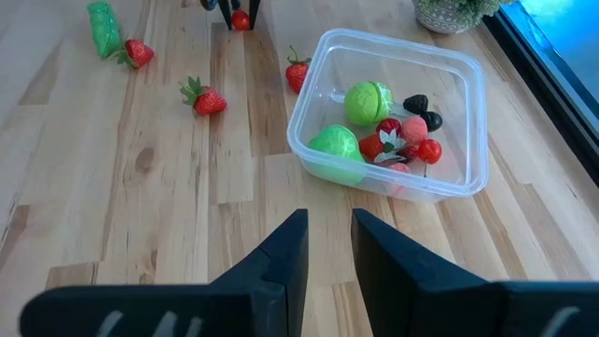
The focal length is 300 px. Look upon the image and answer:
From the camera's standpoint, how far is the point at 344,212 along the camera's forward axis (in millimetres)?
292

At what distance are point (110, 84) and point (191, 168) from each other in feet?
0.497

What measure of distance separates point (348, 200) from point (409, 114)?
0.134 metres

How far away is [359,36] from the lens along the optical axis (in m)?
0.327

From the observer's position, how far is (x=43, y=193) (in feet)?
0.918

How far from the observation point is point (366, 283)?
8.8 centimetres

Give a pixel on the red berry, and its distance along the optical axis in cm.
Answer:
(241,20), 40.1 cm

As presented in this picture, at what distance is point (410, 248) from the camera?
0.074m

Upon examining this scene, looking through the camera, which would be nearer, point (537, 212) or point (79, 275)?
point (79, 275)

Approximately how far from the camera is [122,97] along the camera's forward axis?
33.9 cm

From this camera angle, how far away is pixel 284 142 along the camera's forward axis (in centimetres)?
32.5

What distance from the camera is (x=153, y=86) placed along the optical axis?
349 millimetres

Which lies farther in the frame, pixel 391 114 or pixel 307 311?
pixel 391 114

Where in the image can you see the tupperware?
[479, 140]

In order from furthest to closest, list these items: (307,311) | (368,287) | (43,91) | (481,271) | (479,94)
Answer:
1. (43,91)
2. (479,94)
3. (481,271)
4. (307,311)
5. (368,287)

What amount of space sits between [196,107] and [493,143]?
0.335 meters

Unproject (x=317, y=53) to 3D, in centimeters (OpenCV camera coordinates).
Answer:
(1.5, -12.0, 31.4)

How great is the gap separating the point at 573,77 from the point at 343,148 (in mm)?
359

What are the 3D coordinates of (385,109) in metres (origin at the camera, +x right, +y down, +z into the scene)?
(0.085, -0.064, 0.316)
